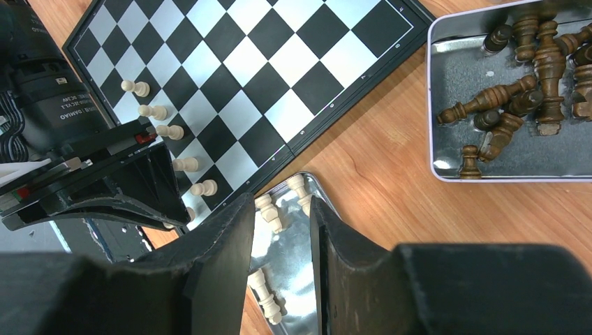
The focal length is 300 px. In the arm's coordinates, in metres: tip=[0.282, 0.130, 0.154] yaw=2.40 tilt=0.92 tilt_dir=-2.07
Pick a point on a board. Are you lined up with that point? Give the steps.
Board: at (257, 68)
Going straight down, the gripper lands at: (335, 185)
Offset right in the picture ≈ -0.069 m
Offset up in the picture ≈ 0.113 m
Picture right, in the arm's axes = (cos(yaw), sin(yaw)) = (cos(2.40), sin(2.40)) = (-0.737, 0.675)
Picture up, in the arm's axes = (-sin(yaw), cos(yaw)) = (-0.675, -0.737)
Move = offset right × picture right + offset up × picture up = -0.069 × (-0.737, 0.675) + 0.113 × (-0.675, -0.737) = (-0.025, -0.130) m
Goal = tip + move = (0.282, 0.130) + (-0.025, -0.130) = (0.257, 0.000) m
Length of the move = √((-0.025)² + (-0.130)²) = 0.132 m
Lined up (within 0.02 m)? 0.132 ≥ 0.02, so no
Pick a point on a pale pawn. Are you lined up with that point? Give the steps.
Pale pawn: at (146, 111)
Going straight down, the gripper lands at: (335, 185)
Offset right in the picture ≈ -0.187 m
Offset up in the picture ≈ 0.077 m
Picture right, in the arm's axes = (cos(yaw), sin(yaw)) = (cos(2.40), sin(2.40)) = (-0.737, 0.675)
Picture up, in the arm's axes = (-sin(yaw), cos(yaw)) = (-0.675, -0.737)
Move = offset right × picture right + offset up × picture up = -0.187 × (-0.737, 0.675) + 0.077 × (-0.675, -0.737) = (0.086, -0.183) m
Goal = tip + move = (0.282, 0.130) + (0.086, -0.183) = (0.368, -0.053) m
Length of the move = √(0.086² + (-0.183)²) = 0.202 m
Lined up (within 0.02 m)? 0.202 ≥ 0.02, so no
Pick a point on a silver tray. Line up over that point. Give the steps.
Silver tray: at (280, 254)
Going straight down, the gripper lands at: (335, 185)
Offset right in the picture ≈ -0.058 m
Offset up in the picture ≈ -0.070 m
Picture right, in the arm's axes = (cos(yaw), sin(yaw)) = (cos(2.40), sin(2.40)) = (-0.737, 0.675)
Picture up, in the arm's axes = (-sin(yaw), cos(yaw)) = (-0.675, -0.737)
Move = offset right × picture right + offset up × picture up = -0.058 × (-0.737, 0.675) + (-0.070) × (-0.675, -0.737) = (0.090, 0.012) m
Goal = tip + move = (0.282, 0.130) + (0.090, 0.012) = (0.372, 0.142) m
Length of the move = √(0.090² + 0.012²) = 0.091 m
Lined up before moving (within 0.02 m)? 0.091 ≥ 0.02, so no
